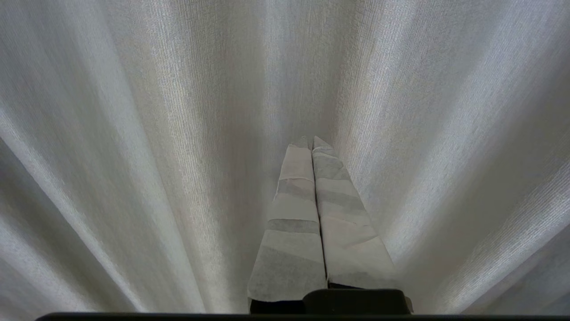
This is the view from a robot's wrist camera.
How far back from the lens is pixel column 308, row 79?
A. 133 mm
B. 77 mm
C. 45 mm
D. 229 mm
D.
